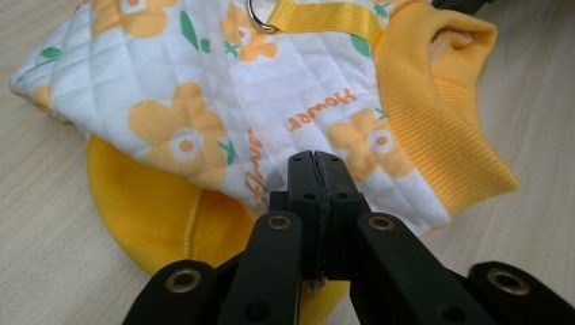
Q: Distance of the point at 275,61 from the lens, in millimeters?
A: roughly 116 mm
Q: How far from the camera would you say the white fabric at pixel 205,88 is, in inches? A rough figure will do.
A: roughly 3 in
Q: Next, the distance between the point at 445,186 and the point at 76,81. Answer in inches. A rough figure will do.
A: roughly 4 in
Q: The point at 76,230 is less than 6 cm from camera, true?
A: no
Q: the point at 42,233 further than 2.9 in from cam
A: yes
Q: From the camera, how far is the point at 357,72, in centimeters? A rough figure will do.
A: roughly 11 cm
